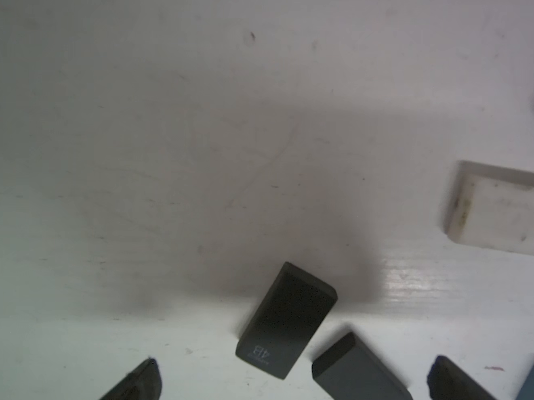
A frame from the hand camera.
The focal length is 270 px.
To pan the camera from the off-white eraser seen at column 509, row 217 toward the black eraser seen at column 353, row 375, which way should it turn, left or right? Left.
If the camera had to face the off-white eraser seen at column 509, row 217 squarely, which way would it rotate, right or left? Right.
